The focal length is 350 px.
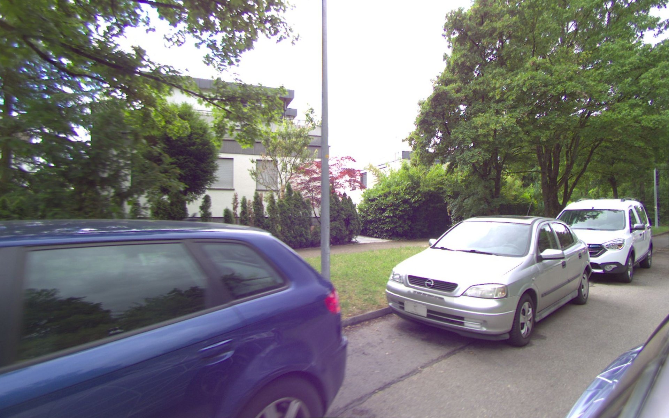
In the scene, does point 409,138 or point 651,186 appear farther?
point 651,186

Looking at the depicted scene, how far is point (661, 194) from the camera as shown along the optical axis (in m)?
28.8

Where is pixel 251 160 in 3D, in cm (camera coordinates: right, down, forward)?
(-399, -217, 1747)

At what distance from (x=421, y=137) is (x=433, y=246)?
28.4ft

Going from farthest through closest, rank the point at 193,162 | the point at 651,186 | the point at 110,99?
the point at 651,186
the point at 193,162
the point at 110,99

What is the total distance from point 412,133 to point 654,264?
8.44m

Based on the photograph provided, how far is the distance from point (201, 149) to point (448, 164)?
1080 centimetres

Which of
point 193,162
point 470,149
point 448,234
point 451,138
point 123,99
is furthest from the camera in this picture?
point 451,138

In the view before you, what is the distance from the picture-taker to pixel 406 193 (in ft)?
53.8

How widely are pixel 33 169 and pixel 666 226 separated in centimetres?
3312

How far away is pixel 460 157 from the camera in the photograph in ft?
38.8

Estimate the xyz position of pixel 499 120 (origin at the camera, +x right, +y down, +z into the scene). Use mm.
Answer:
(5489, -2629, 11225)

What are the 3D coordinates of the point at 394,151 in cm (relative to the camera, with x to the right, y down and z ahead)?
(483, -381, 2578)

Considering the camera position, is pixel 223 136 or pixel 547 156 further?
pixel 547 156

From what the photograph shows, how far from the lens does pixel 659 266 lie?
910 cm

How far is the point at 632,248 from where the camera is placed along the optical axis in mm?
7191

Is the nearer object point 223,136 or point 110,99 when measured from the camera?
point 110,99

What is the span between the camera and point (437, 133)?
14335 mm

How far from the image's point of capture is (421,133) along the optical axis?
1494cm

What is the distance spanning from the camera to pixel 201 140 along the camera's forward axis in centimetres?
1022

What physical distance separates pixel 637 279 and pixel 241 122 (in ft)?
29.7

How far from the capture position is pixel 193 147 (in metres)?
9.92

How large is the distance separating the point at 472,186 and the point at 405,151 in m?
10.8
